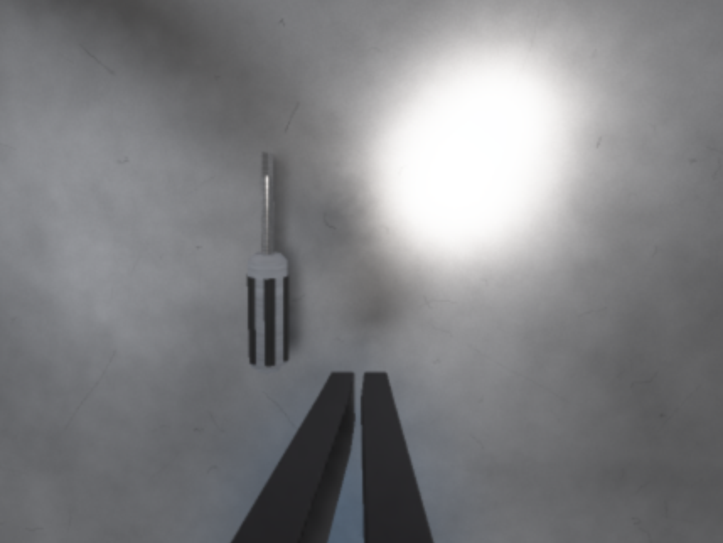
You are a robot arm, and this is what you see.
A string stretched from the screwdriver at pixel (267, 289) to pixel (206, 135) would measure 7.7 cm.
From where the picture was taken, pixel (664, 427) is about 18.7 cm away.
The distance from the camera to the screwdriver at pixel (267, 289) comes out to 17.1 cm.
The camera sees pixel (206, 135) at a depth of 18.1 cm.
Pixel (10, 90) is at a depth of 18.4 cm.
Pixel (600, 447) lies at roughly 19.1 cm from the camera.
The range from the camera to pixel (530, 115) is 16.8 cm.
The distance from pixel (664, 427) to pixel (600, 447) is 3.2 cm.
